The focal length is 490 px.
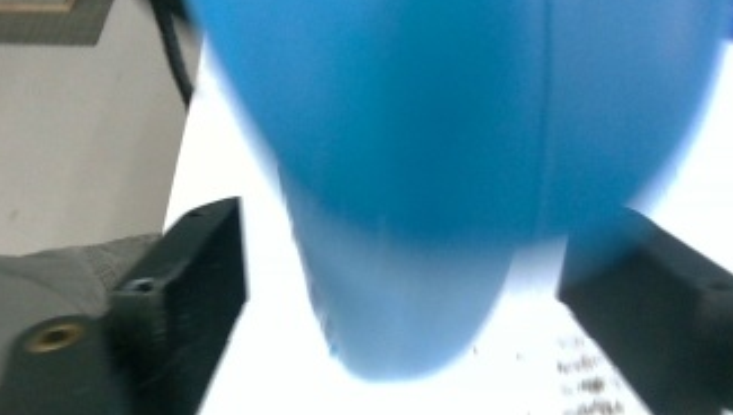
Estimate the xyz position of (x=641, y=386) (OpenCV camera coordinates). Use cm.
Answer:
(4.5, 2.9, 8.0)

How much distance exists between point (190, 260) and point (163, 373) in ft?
0.055

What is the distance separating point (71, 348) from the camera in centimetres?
6.2

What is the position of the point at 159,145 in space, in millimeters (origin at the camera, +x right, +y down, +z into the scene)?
(-483, -145, 1128)

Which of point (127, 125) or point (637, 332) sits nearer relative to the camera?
point (637, 332)

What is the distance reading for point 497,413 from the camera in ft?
0.791

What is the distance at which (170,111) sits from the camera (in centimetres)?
116.3

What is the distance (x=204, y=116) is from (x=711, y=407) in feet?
1.030

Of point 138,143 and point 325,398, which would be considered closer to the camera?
point 325,398

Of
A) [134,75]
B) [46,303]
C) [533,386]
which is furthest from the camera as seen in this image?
[134,75]

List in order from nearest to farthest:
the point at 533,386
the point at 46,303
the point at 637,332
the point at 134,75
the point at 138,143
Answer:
the point at 637,332 < the point at 533,386 < the point at 46,303 < the point at 138,143 < the point at 134,75

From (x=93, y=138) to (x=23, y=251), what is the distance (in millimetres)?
296

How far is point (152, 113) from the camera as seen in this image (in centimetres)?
116.6

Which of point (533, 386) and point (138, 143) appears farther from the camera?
point (138, 143)

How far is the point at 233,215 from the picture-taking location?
0.097 meters

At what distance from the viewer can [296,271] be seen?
27.8cm

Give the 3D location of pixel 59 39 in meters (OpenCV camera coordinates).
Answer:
(-0.826, -0.453, 1.290)

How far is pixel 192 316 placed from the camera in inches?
2.98

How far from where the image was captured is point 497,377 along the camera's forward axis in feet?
0.813

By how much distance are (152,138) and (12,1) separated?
67.4 cm

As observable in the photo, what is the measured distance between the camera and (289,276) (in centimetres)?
27.7

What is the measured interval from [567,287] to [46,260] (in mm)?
420

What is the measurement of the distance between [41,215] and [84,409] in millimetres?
1243
